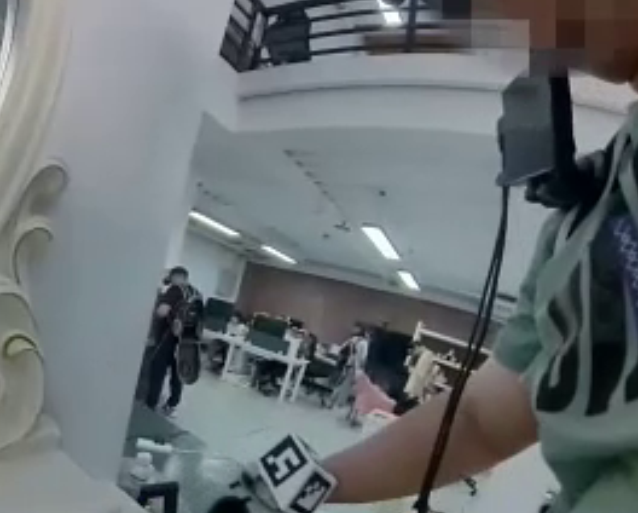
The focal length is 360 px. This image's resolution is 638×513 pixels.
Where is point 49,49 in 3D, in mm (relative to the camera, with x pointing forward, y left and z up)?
(282, 225, 214)

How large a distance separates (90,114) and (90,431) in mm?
402

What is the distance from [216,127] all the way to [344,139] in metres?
0.949

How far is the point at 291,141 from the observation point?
3.039 m

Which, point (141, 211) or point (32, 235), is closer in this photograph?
point (32, 235)

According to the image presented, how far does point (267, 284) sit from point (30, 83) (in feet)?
15.467

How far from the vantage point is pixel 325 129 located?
269.6 cm

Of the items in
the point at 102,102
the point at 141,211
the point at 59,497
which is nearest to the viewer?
the point at 59,497

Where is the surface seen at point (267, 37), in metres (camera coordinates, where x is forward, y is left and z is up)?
(3.158, 0.331, 1.890)

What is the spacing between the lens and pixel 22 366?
27.3cm

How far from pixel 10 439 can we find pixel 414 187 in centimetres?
352.2

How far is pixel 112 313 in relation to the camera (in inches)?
16.00

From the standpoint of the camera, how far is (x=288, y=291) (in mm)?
4924

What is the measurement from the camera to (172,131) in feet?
1.585

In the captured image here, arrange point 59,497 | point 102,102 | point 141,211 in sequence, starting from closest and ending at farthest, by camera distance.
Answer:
point 59,497, point 102,102, point 141,211

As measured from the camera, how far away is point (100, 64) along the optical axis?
1.142 ft

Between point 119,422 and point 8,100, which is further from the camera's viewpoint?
point 119,422

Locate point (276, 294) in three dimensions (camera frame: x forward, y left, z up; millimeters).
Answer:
(4910, 541, -481)

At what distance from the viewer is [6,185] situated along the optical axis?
0.252 m

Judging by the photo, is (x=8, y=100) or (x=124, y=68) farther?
(x=124, y=68)

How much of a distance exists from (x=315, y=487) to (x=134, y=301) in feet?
1.108

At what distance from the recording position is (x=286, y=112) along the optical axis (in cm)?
278.6

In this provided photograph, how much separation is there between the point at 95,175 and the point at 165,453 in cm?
232.2
